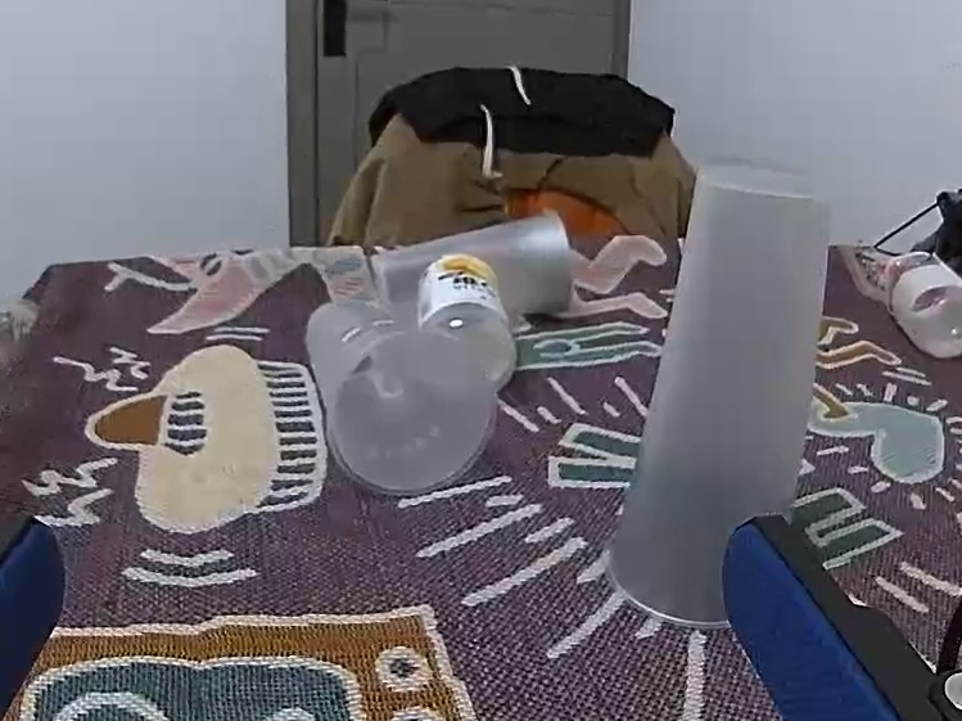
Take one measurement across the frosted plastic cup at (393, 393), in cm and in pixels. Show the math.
True span: about 8.3 cm
Endpoints: (324, 408), (486, 374)
Span in pixels = sqrt((486 - 324)^2 + (408 - 374)^2) = 166 px
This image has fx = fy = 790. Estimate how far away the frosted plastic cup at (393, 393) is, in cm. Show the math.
Depth = focal length * true span / span in pixels = 790 * 8.3 / 166 = 39.5 cm
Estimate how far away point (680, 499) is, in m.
0.293
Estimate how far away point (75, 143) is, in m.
1.781
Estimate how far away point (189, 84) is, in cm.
180.3
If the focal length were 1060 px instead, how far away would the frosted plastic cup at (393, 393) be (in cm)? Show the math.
Depth = focal length * true span / span in pixels = 1060 * 8.3 / 166 = 53.0 cm
